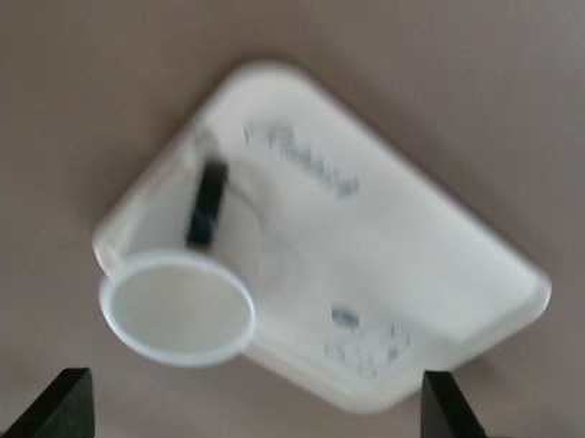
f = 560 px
Which way is the cup @ [177, 302] from the fingertips, left or right, and how far (mm)? Answer in JSON. Positive means left. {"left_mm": 68}
What forward distance along the approach axis separates the fingertips from the cup @ [177, 302] (mm)? Answer in JSON. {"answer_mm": 212}
